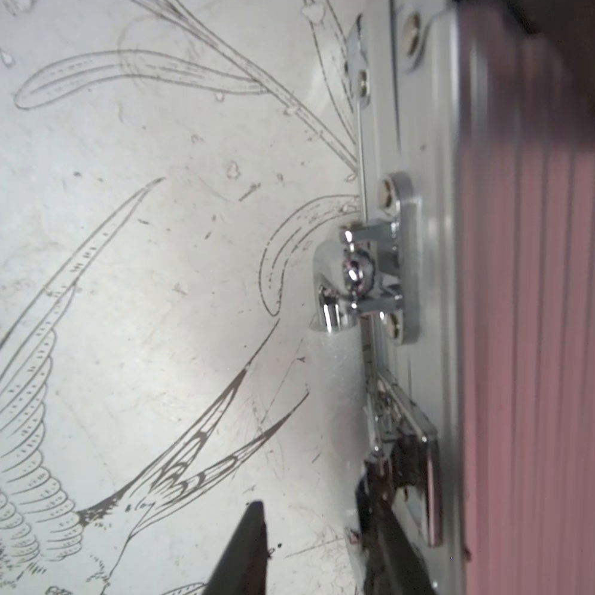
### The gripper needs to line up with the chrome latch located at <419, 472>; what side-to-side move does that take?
0.025 meters to the right

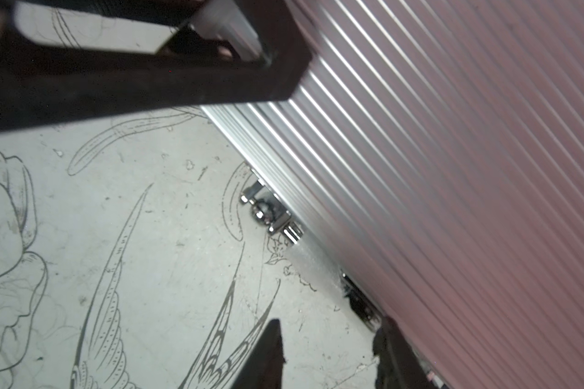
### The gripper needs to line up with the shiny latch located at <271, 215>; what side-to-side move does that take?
0.031 meters to the left

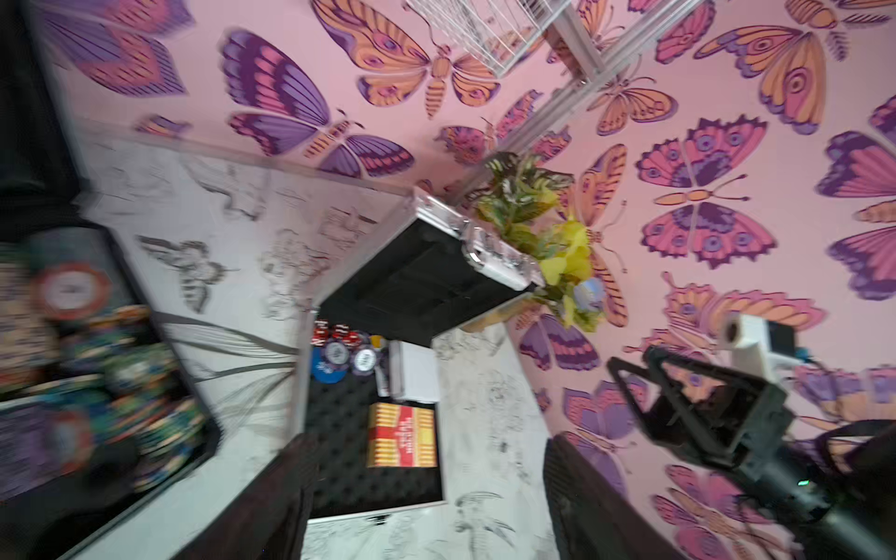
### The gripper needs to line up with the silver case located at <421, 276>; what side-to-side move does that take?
0.015 meters to the left

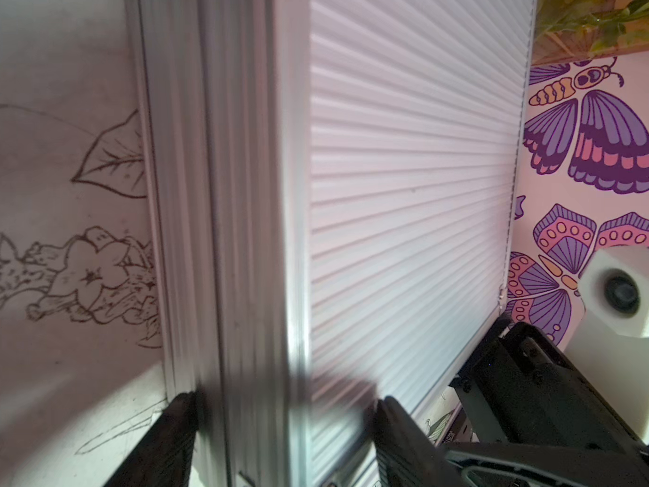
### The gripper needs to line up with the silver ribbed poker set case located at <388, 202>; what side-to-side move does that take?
0.025 meters to the right

